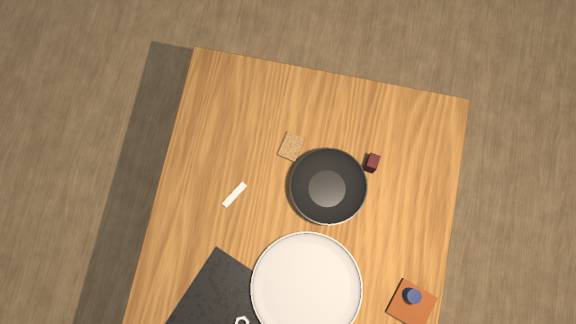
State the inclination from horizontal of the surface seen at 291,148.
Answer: 0°
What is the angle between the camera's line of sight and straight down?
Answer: 11°
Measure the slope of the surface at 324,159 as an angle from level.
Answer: 39°
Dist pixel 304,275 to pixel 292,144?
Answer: 265 millimetres
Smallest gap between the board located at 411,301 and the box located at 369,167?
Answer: 214 millimetres
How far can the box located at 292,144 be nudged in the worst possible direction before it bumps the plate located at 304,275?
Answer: 142 millimetres
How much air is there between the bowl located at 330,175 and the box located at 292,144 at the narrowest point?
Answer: 21 millimetres
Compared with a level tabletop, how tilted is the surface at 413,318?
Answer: 0°
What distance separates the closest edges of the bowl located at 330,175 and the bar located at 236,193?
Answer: 92 millimetres
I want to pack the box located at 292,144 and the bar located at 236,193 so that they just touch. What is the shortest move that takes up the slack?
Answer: 89 millimetres
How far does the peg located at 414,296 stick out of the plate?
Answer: 44 millimetres
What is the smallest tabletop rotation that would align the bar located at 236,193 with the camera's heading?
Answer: 44°
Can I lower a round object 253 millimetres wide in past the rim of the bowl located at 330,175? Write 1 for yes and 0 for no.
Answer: 0
